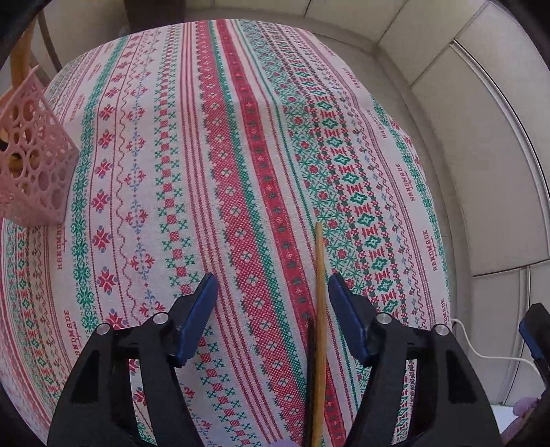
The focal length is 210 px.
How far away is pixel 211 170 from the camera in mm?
138

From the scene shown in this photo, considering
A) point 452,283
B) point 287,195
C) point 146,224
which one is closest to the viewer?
point 146,224

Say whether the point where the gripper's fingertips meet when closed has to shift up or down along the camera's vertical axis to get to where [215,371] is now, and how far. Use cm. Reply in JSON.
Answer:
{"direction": "down", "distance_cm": 5.7}

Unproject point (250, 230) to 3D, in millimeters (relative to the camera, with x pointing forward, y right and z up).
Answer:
(134, -15, -4)

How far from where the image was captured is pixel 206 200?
132 mm

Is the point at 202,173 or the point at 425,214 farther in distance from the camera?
the point at 425,214

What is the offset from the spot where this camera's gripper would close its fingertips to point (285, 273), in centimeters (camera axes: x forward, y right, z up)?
(0.1, 0.7, 0.4)

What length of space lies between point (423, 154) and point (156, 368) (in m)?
0.866

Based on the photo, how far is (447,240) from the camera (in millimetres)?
535

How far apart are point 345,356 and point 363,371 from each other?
0.080ft

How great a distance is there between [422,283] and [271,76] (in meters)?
0.240

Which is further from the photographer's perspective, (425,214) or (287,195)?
(425,214)

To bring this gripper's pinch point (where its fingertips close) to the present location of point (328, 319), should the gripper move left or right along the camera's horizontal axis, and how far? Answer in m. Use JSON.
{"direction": "right", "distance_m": 0.036}

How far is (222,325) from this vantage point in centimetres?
11.5

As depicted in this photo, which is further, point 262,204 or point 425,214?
point 425,214

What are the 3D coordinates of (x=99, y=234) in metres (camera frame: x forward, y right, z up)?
(0.110, -0.122, -0.007)

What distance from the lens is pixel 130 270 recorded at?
110mm

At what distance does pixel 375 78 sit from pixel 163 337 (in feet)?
3.470

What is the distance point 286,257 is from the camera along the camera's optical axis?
0.443 feet

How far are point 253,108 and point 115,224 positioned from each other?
0.135m

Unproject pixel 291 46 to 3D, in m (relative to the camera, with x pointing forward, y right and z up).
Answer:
(0.199, 0.021, 0.227)

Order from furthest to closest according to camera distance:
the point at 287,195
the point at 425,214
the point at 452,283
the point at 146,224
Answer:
1. the point at 452,283
2. the point at 425,214
3. the point at 287,195
4. the point at 146,224

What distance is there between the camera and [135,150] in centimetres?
13.0

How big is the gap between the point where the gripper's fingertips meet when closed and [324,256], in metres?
0.038

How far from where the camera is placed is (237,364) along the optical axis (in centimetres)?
10.9

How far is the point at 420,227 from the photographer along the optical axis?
0.552 feet

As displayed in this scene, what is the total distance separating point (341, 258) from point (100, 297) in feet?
0.560
